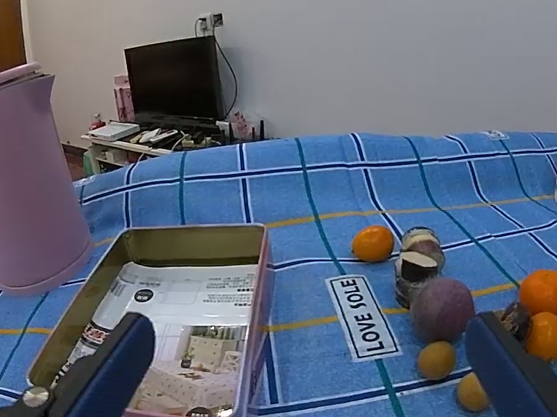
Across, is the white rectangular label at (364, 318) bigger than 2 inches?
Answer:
no
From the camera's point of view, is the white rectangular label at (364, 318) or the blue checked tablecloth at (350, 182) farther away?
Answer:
the blue checked tablecloth
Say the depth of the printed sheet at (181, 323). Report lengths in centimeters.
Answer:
approximately 28.9 centimeters
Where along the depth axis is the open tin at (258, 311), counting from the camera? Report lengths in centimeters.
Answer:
approximately 25.4 centimeters
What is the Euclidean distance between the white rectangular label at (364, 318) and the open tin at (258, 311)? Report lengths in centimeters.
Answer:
approximately 8.8 centimeters
